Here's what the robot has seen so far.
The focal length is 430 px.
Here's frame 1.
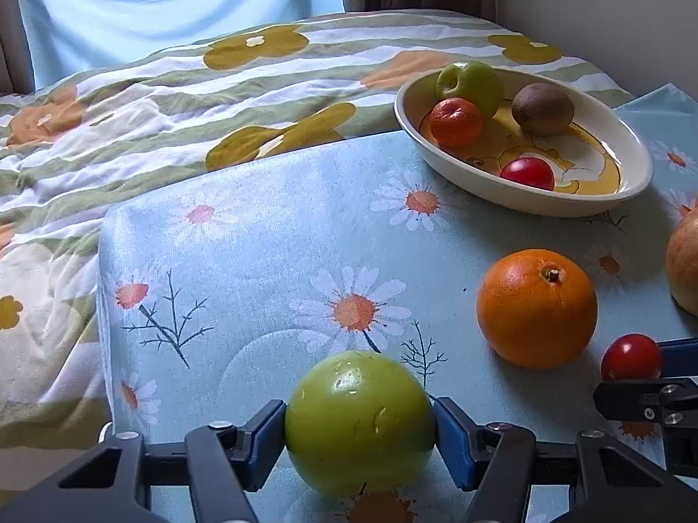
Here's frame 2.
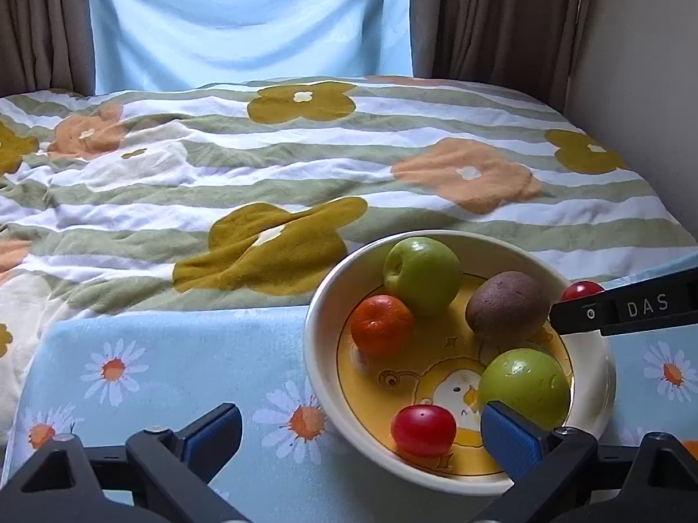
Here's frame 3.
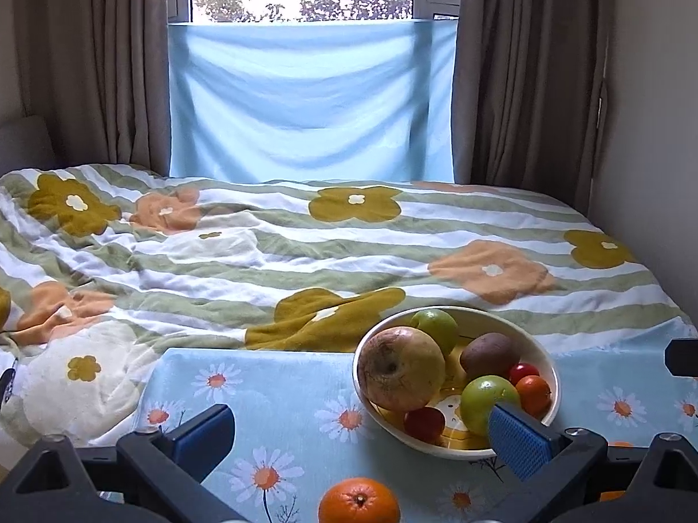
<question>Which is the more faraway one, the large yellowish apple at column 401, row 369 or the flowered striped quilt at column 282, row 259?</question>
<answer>The flowered striped quilt lies farther out.</answer>
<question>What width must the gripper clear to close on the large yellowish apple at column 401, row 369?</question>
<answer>That'd be about 2.8 inches.</answer>
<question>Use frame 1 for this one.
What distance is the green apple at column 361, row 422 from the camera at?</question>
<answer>Close to 4.8 inches.</answer>
